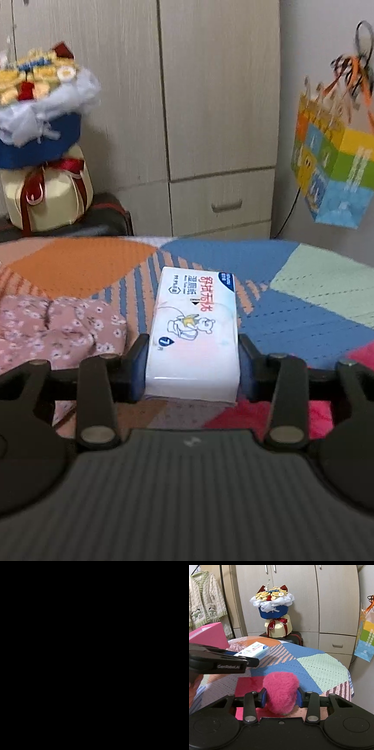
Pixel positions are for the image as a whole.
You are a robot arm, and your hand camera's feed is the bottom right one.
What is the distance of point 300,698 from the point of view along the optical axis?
0.10 m

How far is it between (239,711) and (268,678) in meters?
0.08

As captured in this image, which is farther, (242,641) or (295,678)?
(242,641)

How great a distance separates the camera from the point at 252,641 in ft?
1.42

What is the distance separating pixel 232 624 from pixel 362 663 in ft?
4.66

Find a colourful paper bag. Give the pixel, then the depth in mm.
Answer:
(369, 640), 358 mm

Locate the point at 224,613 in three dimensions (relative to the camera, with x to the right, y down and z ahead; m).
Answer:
(-0.627, -0.495, 0.977)

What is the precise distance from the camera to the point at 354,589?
0.55 metres

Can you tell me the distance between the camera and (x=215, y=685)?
8.02 inches

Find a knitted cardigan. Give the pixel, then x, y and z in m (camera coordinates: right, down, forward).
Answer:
(201,605), at (-0.811, -0.551, 0.744)

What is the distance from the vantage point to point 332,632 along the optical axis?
2.659 feet

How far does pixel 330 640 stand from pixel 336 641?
5.9cm

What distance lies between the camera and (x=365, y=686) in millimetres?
495

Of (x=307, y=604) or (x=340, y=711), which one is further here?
(x=307, y=604)

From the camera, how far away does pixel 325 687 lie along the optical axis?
183mm

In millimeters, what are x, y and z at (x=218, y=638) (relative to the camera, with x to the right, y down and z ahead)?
(-199, -64, 290)

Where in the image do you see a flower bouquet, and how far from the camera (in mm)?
(274, 613), 627 mm

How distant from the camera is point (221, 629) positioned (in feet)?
0.96

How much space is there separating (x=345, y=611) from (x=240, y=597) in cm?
94.4
